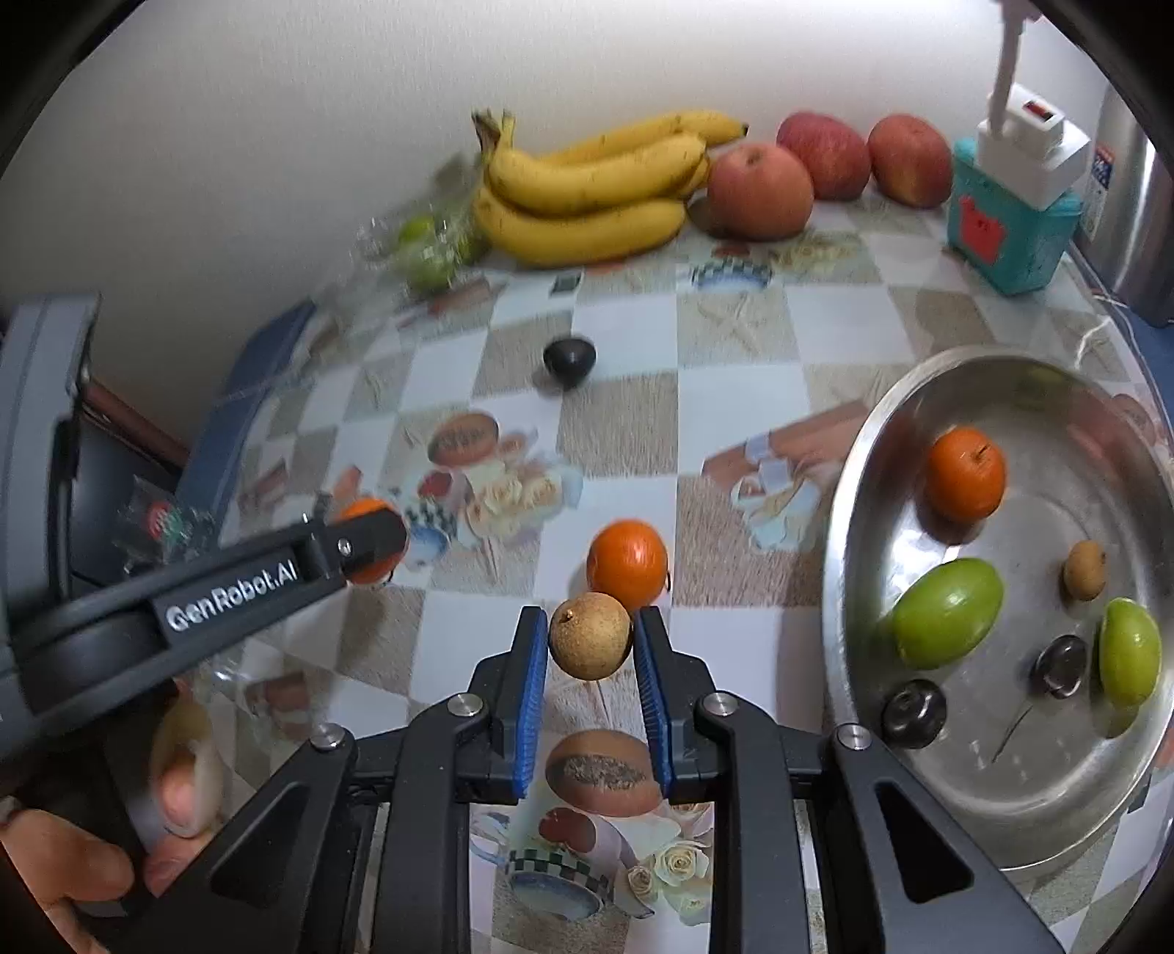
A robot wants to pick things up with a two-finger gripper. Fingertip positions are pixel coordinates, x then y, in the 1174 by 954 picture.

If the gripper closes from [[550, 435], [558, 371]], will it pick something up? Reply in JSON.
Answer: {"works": false, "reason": "finger_hits_object"}

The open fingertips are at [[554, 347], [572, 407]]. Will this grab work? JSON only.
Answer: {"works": true}

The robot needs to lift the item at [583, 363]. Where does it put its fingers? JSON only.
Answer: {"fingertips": [[520, 379], [638, 360]]}

